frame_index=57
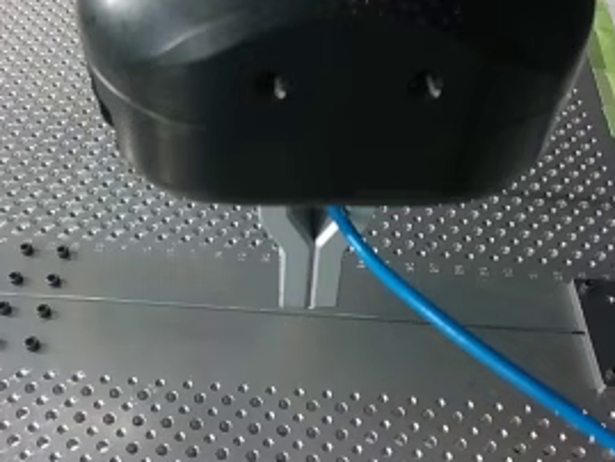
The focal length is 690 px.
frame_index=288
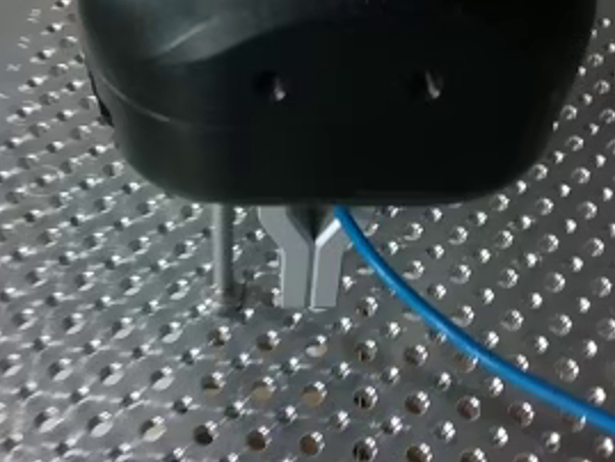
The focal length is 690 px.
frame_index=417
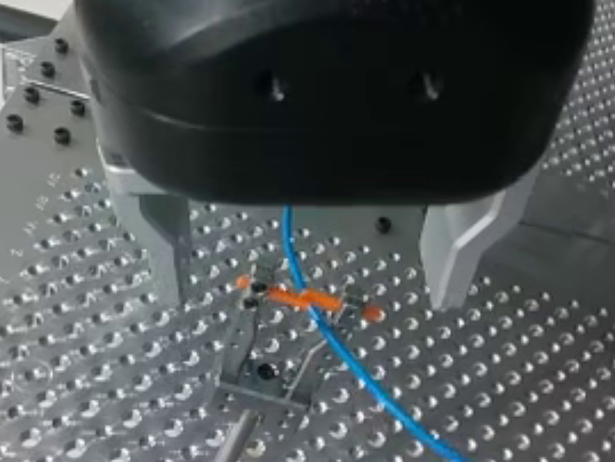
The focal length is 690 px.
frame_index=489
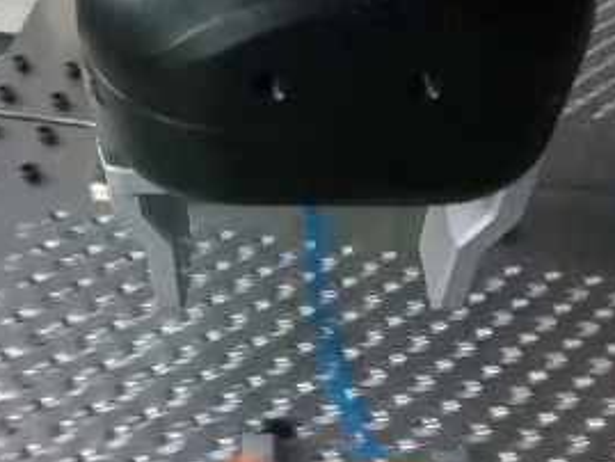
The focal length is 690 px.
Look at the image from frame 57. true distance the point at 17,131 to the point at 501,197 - 46 cm.
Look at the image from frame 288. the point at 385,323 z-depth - 29 cm.
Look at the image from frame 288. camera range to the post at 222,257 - 26 cm.
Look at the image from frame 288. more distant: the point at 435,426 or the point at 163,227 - The point at 163,227.
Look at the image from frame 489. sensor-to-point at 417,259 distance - 34 cm.
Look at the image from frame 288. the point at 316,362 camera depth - 28 cm.
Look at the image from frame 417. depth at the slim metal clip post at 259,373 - 21 cm.
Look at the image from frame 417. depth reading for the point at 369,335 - 39 cm.
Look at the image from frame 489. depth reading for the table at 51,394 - 27 cm.
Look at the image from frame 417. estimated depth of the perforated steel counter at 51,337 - 33 cm.
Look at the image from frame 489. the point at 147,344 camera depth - 29 cm.
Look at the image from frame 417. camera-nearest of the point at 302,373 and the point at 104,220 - The point at 302,373.
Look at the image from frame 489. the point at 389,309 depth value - 32 cm.
